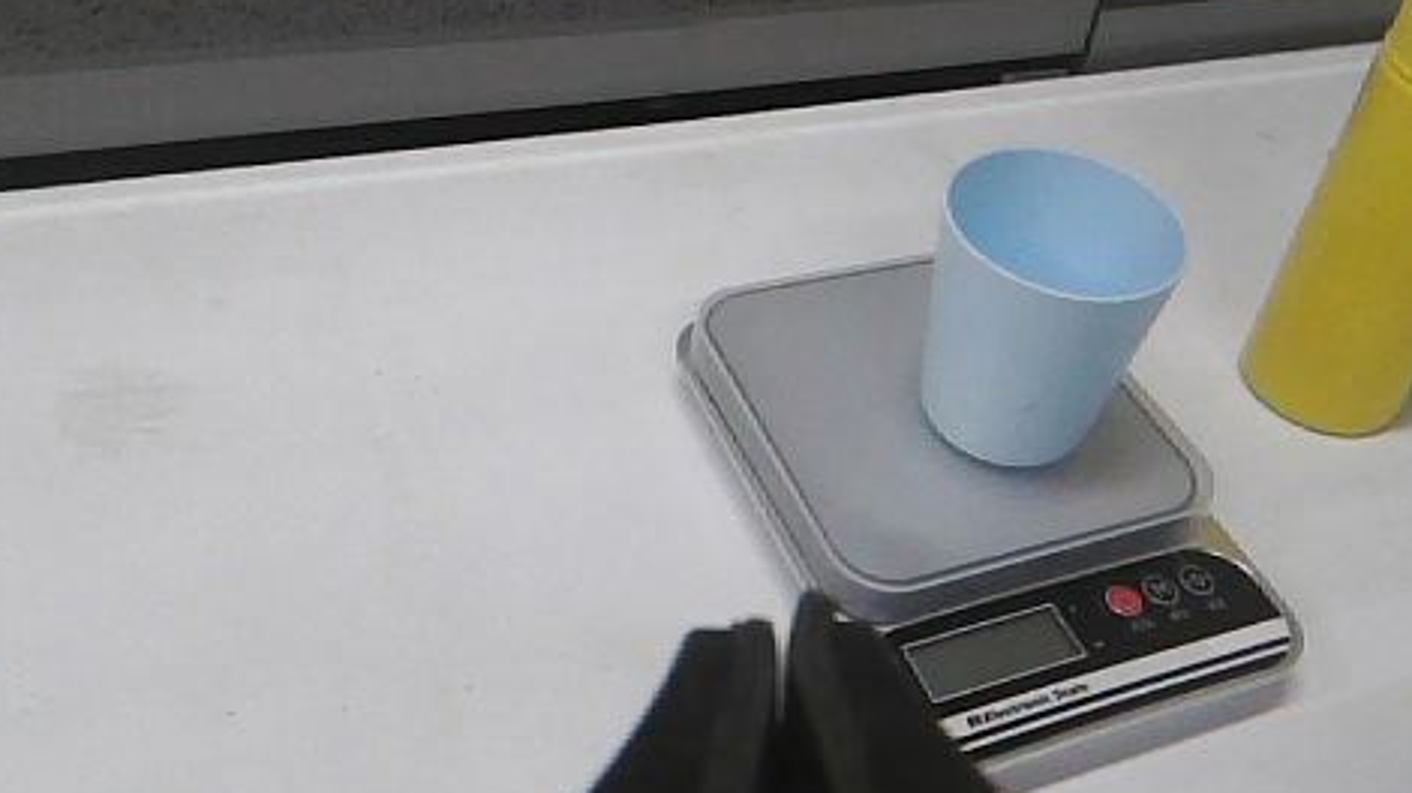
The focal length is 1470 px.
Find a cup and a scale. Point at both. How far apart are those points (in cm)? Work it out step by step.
Cup: at (1059, 253), depth ≈ 48.0 cm
Scale: at (1080, 620), depth ≈ 45.7 cm
Offset across the image ≈ 11.6 cm
Depth offset = 48.0 − 45.7 = 2.3 cm
Total distance = √(offset across the image² + depth offset²) = √(11.6² + 2.3²) = 11.8 cm
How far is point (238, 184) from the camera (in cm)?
59.6
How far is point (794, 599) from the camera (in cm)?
47.3
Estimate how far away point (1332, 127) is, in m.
0.75
